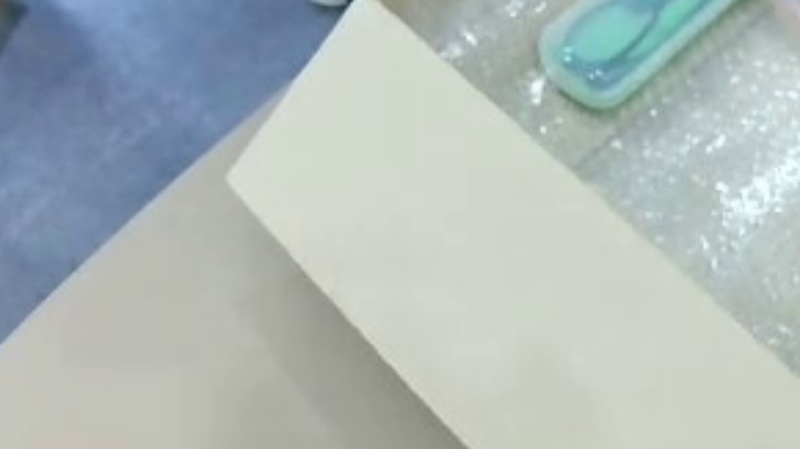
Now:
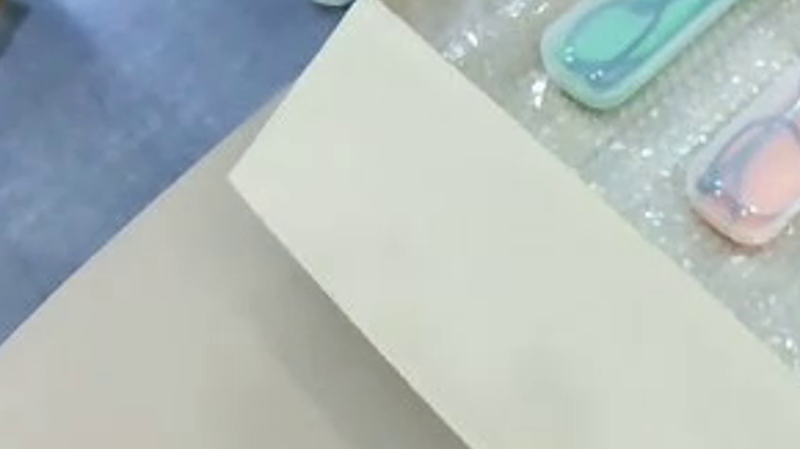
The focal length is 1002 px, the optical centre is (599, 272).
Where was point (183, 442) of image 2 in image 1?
[181, 442]
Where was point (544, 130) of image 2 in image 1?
[542, 130]
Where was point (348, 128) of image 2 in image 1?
[346, 128]
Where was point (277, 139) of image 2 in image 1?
[275, 139]
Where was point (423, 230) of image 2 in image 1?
[421, 230]
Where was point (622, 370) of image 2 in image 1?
[620, 371]
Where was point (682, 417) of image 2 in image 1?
[681, 418]
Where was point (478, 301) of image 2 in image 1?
[476, 302]
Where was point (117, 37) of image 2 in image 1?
[115, 36]
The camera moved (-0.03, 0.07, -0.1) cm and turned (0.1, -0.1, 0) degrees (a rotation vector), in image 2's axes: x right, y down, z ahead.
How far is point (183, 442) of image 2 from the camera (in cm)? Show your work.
Same point in image 1: (181, 442)
Lens distortion: too large to triangulate
Depth by eye ≈ 52.6 cm
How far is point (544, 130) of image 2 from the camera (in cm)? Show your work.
Same point in image 1: (542, 130)
Lens distortion: small
Without the rotation = (542, 130) rotated by (-0.1, 0.1, 0) degrees = (544, 132)
Disparity in y = 132 − 130 = 2 px, too small to triangulate
Depth by eye ≈ 57.1 cm
